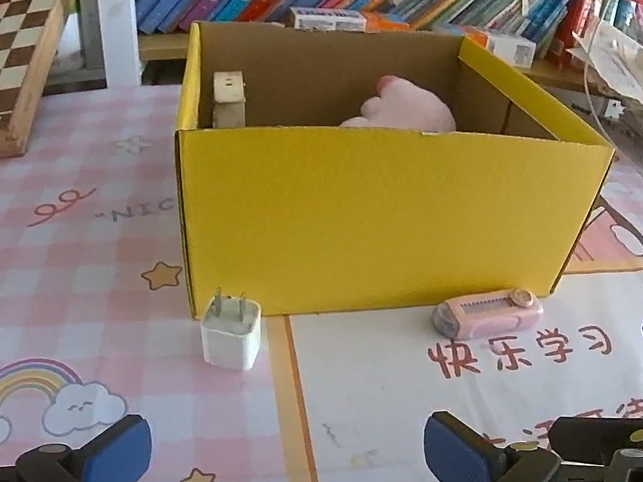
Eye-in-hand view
(1) Any idea which is longer in real life, the white charger plug or the yellow cardboard box at (376, 219)?
Solution: yellow cardboard box
(2) Seen in the photo, is the white charger plug positioned left or right of the yellow cardboard box at (376, 219)?
Solution: left
